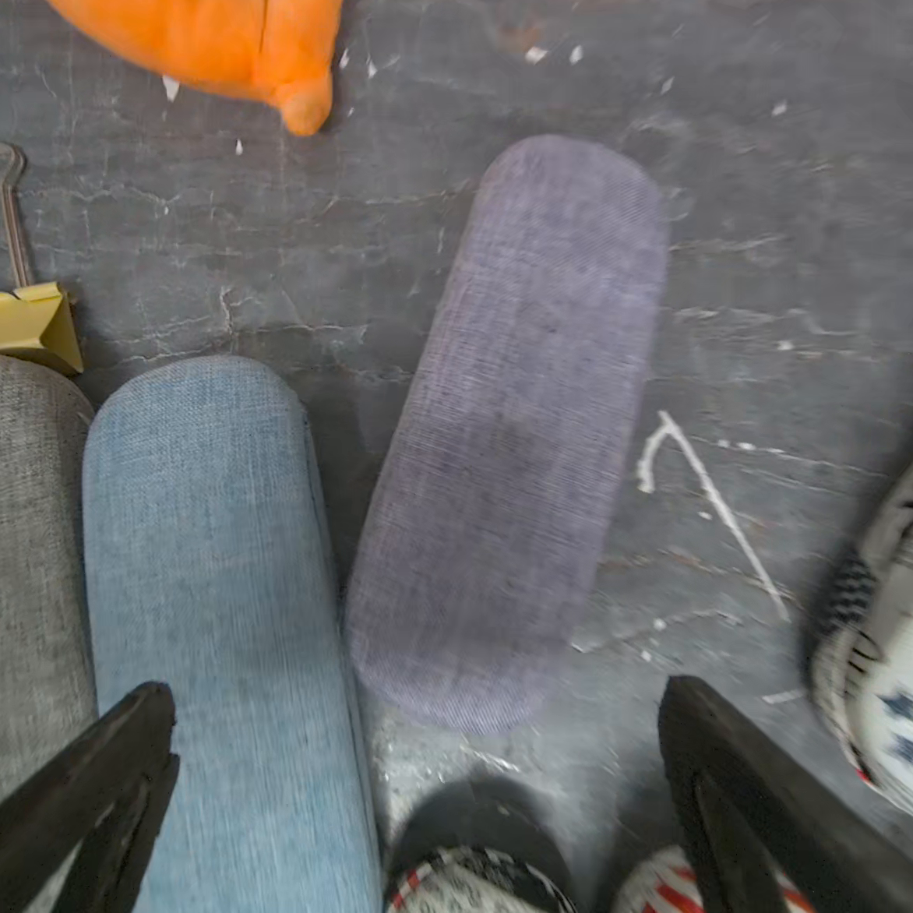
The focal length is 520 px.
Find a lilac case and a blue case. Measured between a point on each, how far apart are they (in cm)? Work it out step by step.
Lilac case: pixel (509, 431), depth ≈ 13.4 cm
Blue case: pixel (216, 585), depth ≈ 13.0 cm
Difference across the image ≈ 8.2 cm
Depth difference = 13.4 - 13.0 = 0.4 cm
Distance = sqrt(difference across the image^2 + depth difference^2) = sqrt(8.2^2 + 0.4^2) = 8.2 cm
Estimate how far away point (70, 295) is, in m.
0.18
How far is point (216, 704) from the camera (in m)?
0.13
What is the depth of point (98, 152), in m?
0.19
